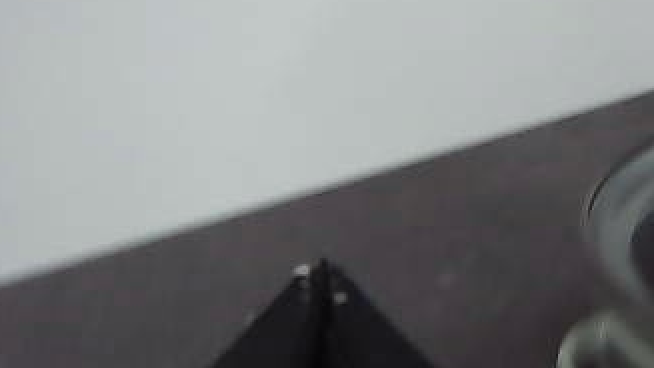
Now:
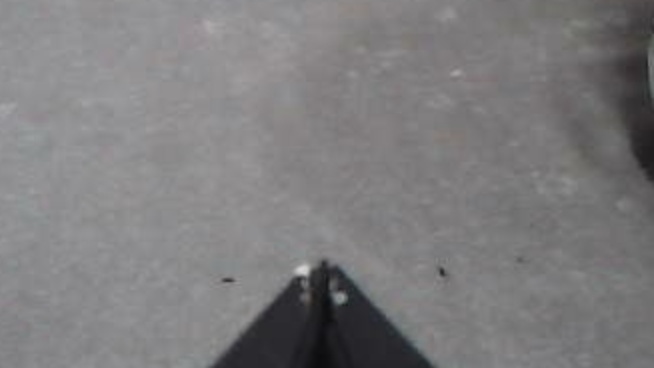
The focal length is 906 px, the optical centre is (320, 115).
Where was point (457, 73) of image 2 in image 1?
out of view
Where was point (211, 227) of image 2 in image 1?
out of view
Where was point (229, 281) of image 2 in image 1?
out of view
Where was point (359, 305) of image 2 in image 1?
on the gripper
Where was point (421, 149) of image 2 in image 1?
out of view
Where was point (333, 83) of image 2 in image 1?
out of view
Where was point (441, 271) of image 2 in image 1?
out of view
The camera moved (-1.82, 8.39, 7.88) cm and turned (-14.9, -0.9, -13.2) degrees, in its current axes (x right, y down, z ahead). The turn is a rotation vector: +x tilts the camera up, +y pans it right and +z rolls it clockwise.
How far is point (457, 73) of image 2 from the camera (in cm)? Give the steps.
Match in image 1: out of view, so can't triangulate
Estimated depth: about 42.2 cm
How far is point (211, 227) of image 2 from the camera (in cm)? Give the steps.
Match in image 1: out of view, so can't triangulate
Estimated depth: about 32.9 cm
